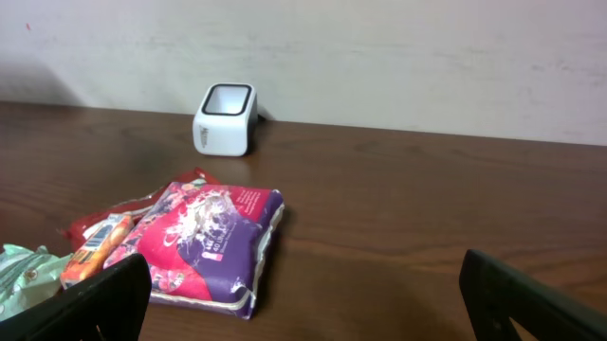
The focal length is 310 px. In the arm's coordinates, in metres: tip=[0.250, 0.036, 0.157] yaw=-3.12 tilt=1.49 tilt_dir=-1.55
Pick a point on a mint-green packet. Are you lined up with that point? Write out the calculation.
Mint-green packet: at (30, 268)
Where the gripper would land, going straight down: below the picture
Offset right in the picture ≈ -0.227 m
Offset up in the picture ≈ 0.114 m
Picture right, in the arm's axes = (cos(yaw), sin(yaw)) = (cos(-3.12), sin(-3.12)) = (-1.000, -0.022)
Picture up, in the arm's axes = (-sin(yaw), cos(yaw)) = (0.022, -1.000)
Move = offset right * picture right + offset up * picture up = -0.227 * (-1.000, -0.022) + 0.114 * (0.022, -1.000) = (0.230, -0.109) m
New position = tip + move = (0.250, 0.036) + (0.230, -0.109) = (0.480, -0.073) m
Distance to move = sqrt(0.230^2 + (-0.109)^2) = 0.255 m
Lined up (within 0.02 m)? 0.255 >= 0.02, so no
